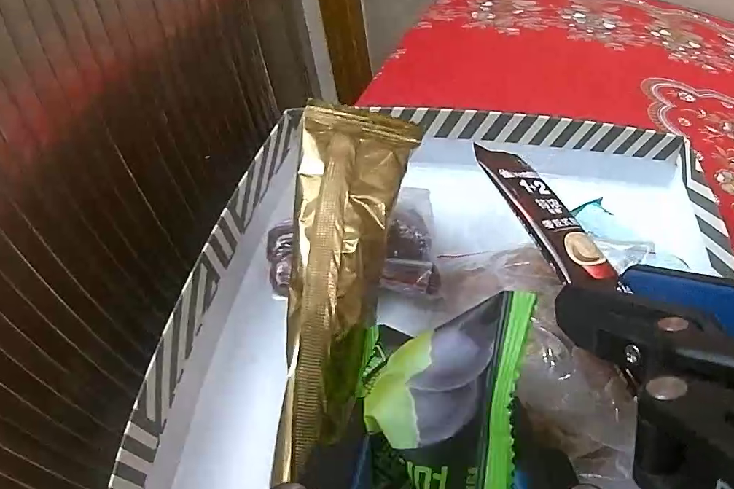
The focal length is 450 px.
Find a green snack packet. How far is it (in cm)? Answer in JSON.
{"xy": [437, 392], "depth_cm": 9.8}
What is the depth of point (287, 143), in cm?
23.1
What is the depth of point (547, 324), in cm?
13.3
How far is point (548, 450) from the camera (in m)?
0.092
